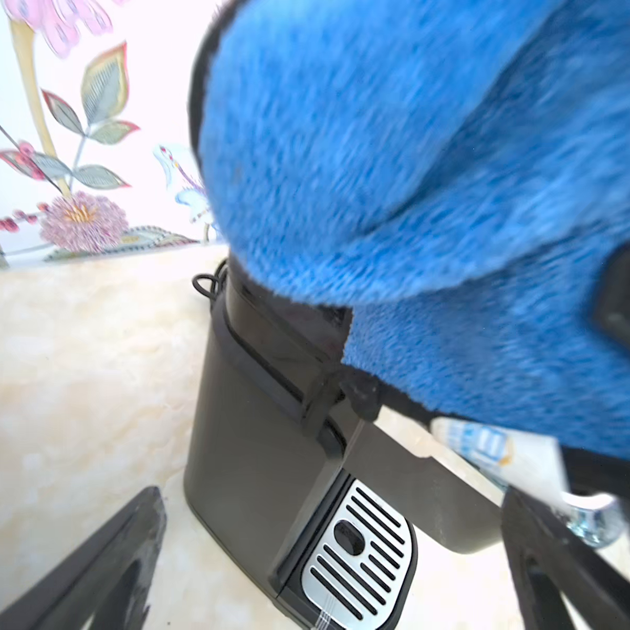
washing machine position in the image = not found
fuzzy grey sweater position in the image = not found
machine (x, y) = (x=249, y=436)
